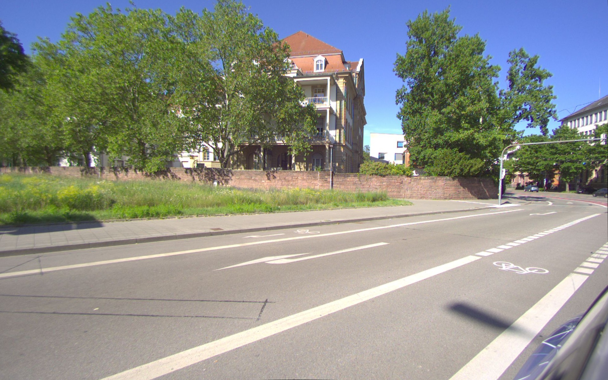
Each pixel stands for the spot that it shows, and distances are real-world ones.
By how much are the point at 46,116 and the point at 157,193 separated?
3285cm

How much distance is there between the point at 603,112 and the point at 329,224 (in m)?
92.4

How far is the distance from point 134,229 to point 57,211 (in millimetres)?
3183

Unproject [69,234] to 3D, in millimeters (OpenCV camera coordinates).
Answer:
(-5902, 1190, 8040)

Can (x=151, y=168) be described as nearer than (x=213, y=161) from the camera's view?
Yes

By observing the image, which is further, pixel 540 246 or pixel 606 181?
pixel 606 181

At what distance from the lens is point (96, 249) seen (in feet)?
23.5

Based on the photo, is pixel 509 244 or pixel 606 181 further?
pixel 606 181

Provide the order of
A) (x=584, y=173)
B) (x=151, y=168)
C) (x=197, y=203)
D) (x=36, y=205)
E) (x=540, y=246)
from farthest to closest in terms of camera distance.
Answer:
(x=584, y=173) → (x=151, y=168) → (x=197, y=203) → (x=36, y=205) → (x=540, y=246)

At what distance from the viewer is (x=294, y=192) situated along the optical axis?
18344 millimetres

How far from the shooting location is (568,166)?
7144cm

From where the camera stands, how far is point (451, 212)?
18.8 metres

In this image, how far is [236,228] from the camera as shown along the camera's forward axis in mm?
9970

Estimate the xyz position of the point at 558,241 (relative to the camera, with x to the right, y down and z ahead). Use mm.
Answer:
(7411, 1518, 9021)

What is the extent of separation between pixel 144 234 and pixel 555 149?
92.6 m

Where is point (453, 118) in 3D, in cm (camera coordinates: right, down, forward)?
(1623, -693, 3329)

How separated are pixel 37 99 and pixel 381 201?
3747cm

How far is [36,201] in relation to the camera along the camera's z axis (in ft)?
33.9

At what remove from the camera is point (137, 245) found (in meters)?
7.68

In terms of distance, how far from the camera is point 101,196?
11797 mm

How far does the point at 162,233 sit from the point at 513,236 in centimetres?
1050

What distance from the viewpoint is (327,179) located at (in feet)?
98.6

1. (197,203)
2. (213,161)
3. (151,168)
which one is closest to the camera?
(197,203)
